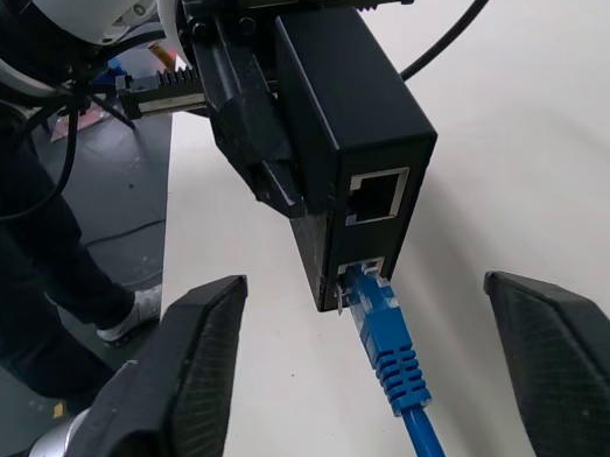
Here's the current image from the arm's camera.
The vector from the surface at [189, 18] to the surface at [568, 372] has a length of 0.12 m.
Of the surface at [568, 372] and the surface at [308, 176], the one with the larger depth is the surface at [308, 176].
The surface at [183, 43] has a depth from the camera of 0.15 m.
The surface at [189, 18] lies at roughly 0.12 m from the camera.
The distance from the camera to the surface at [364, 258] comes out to 0.12 m.
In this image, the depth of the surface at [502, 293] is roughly 0.10 m.
